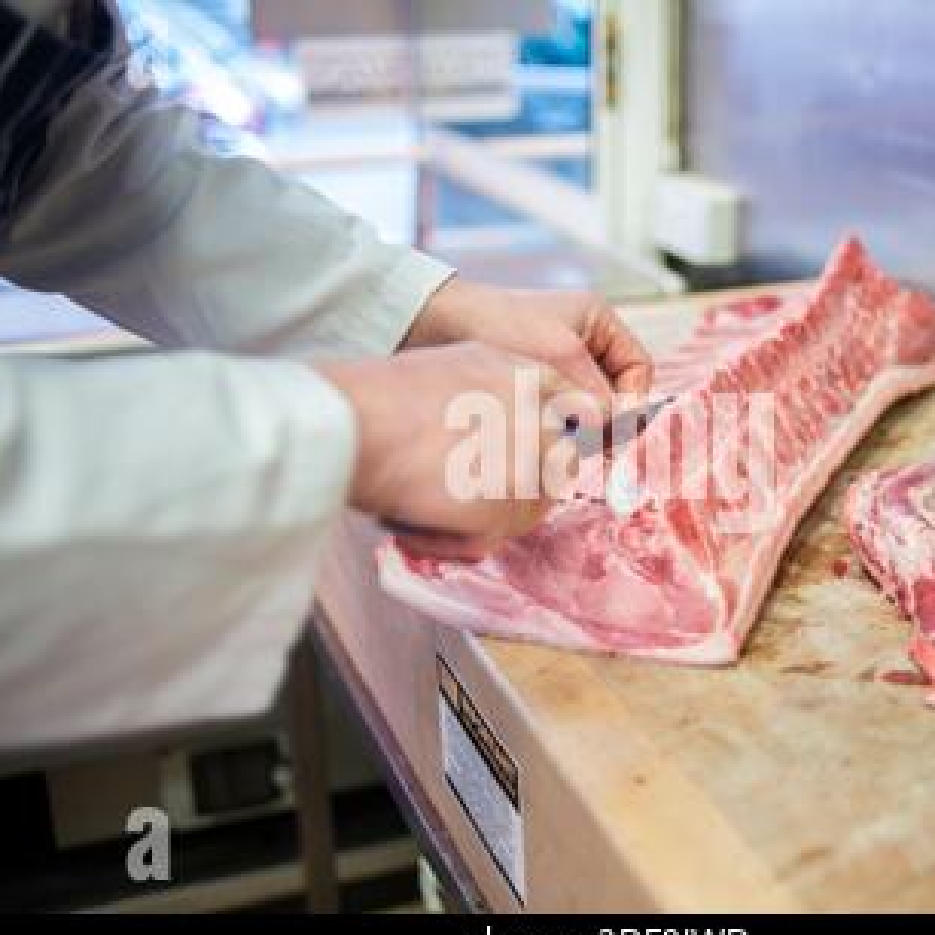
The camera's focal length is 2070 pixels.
Measured point to point, the knife at <616, 427> and the pink raw meat at <702, 534> are 14.6 cm apart.
